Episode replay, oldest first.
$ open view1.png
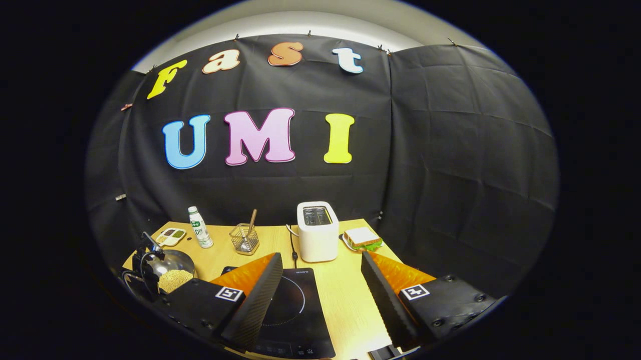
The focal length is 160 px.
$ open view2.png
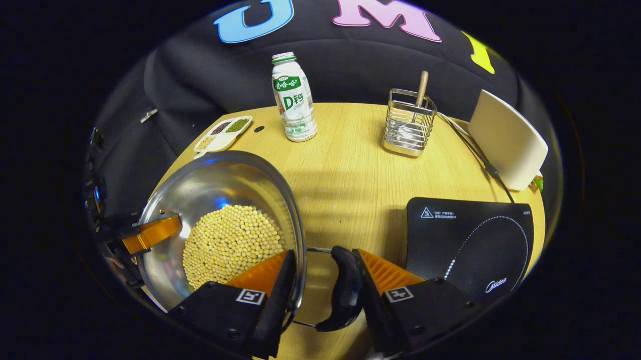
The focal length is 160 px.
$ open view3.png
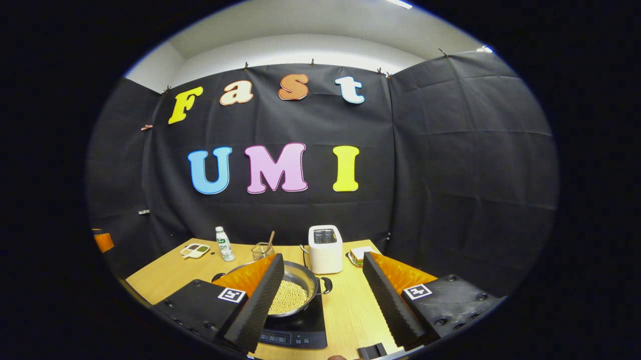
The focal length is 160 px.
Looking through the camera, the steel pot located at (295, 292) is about 367 millimeters away.
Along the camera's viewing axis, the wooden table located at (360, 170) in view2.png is 240 millimeters out.
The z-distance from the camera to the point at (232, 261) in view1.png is 457 millimeters.
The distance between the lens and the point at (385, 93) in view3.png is 991 millimeters.
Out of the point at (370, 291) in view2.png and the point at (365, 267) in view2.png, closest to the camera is the point at (370, 291) in view2.png.
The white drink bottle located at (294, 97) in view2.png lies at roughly 223 millimeters from the camera.
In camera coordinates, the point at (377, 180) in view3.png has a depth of 1014 millimeters.
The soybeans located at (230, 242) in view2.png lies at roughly 171 millimeters from the camera.
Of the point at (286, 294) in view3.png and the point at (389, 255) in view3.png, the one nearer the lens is the point at (286, 294) in view3.png.
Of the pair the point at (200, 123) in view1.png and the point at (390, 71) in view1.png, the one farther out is the point at (390, 71) in view1.png.
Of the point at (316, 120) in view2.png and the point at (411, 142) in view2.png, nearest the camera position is the point at (411, 142) in view2.png.
